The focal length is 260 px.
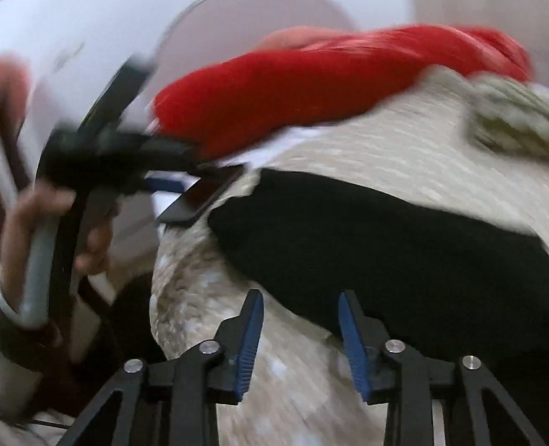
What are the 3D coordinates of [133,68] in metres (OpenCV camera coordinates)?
(-0.117, -0.124, 0.159)

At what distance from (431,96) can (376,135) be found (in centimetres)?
24.3

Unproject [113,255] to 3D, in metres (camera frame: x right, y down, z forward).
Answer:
(-0.723, 0.138, 0.993)

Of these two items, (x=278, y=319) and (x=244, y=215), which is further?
(x=244, y=215)

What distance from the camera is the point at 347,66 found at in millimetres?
439

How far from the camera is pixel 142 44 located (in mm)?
888

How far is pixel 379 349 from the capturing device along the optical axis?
0.071 m

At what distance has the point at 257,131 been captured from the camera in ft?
1.597

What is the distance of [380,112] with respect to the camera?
1.544 ft

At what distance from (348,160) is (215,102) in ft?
0.846

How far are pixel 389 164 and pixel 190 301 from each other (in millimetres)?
294

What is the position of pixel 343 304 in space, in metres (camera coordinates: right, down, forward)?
(0.030, 0.036, 0.107)

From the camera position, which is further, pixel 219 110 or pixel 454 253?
pixel 219 110

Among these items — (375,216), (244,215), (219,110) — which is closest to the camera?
(375,216)

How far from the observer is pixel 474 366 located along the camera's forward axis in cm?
5.3

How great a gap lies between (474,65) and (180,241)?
834 millimetres

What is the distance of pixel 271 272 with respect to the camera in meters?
0.206

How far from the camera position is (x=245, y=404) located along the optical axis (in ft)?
0.440

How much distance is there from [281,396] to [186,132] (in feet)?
1.420

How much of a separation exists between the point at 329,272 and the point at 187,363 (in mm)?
137

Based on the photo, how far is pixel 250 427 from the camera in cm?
12.1

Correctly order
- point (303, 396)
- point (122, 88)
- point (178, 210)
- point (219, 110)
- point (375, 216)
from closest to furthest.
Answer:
1. point (303, 396)
2. point (122, 88)
3. point (375, 216)
4. point (178, 210)
5. point (219, 110)

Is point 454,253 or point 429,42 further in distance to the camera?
point 429,42
